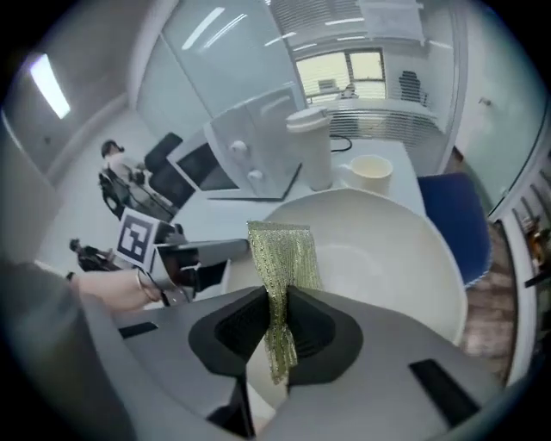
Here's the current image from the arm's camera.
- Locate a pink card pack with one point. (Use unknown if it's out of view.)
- unknown
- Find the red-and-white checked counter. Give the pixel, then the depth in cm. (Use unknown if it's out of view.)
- unknown
